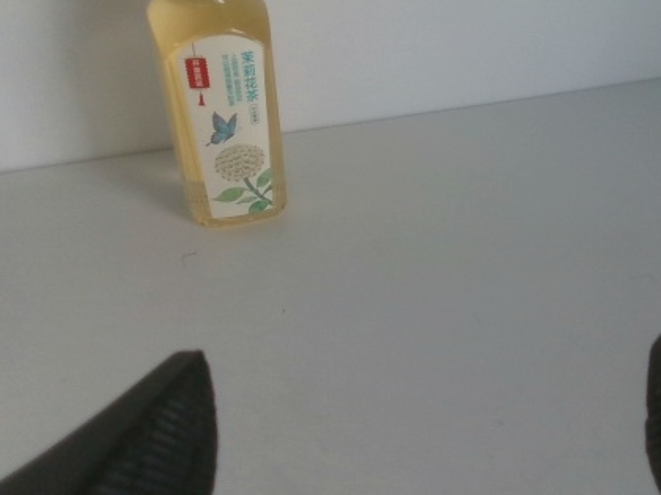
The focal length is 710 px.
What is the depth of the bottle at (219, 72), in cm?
37.4
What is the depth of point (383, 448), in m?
0.33
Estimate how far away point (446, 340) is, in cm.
39.0
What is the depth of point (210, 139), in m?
0.41
